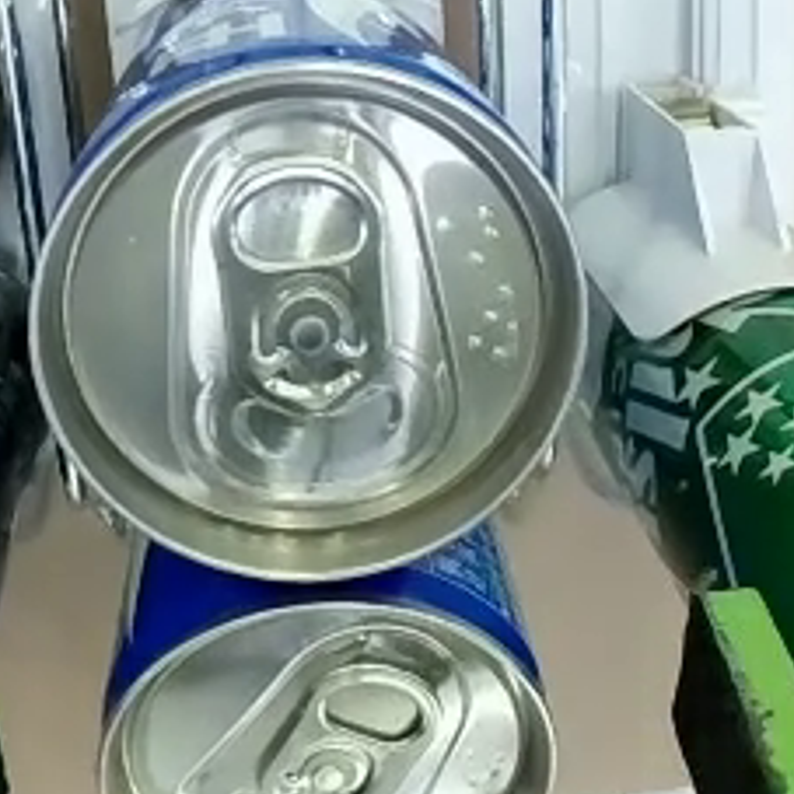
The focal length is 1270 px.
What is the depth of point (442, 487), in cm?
11.9
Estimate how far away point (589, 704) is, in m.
0.306
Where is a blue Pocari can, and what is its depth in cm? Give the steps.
Pixel: (323, 750)
Endpoints: (104, 743), (548, 720)
Span in the image = sqrt((548 - 104)^2 + (743 - 720)^2) = 445 px
Actual span ≈ 4.8 cm
Depth = focal length * actual span / span in the image = 1270 * 4.8 / 445 = 13.7 cm
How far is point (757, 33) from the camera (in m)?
0.236
